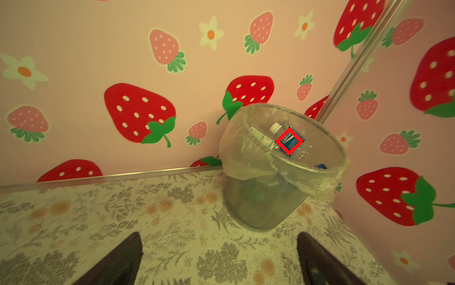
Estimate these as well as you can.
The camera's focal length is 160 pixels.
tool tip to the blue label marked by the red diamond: 15.0 in.
